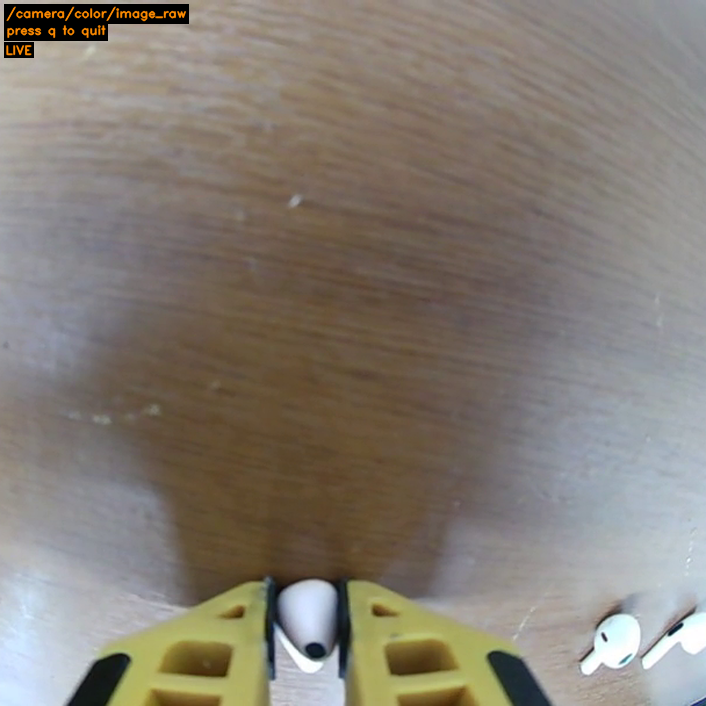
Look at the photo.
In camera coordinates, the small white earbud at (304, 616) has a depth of 8.0 centimetres.
